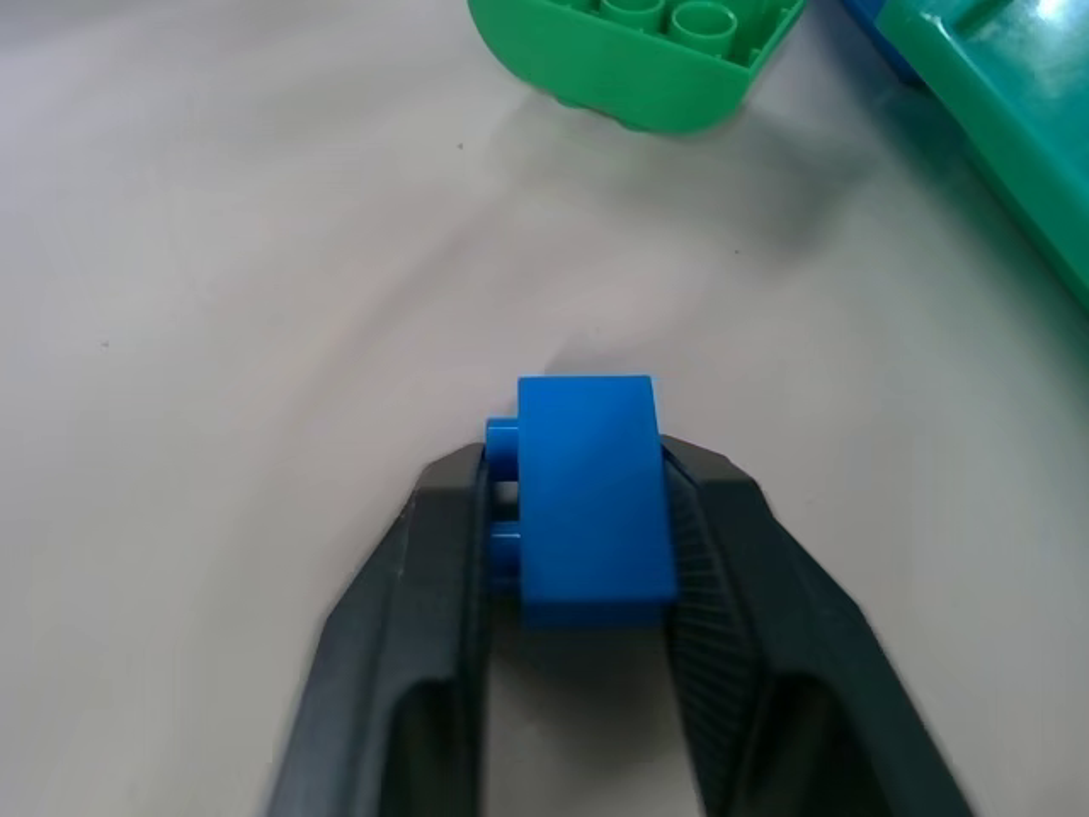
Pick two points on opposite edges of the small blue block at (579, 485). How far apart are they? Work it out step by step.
Physical size ≈ 3.2 cm
Opposite edges: (577, 377), (582, 626)
Size in pixels = sqrt((582 - 577)^2 + (626 - 377)^2) = 249 px
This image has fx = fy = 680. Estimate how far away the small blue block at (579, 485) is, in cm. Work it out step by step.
Distance from the camera = focal length * physical size / size in pixels = 680 * 3.2 / 249 = 8.7 cm
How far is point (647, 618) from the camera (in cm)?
8.1
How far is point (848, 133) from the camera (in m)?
0.143
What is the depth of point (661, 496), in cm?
8.2
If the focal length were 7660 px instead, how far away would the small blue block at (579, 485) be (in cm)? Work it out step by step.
Distance from the camera = focal length * physical size / size in pixels = 7660 * 3.2 / 249 = 98.4 cm
